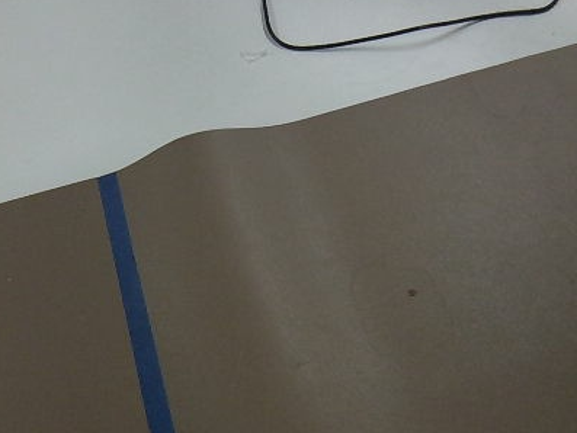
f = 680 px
* **far object point 573,140 vs point 467,31:** point 467,31
* **point 387,9 or point 442,334 in front:** point 442,334
* **point 353,100 distance to camera (mm):** 516
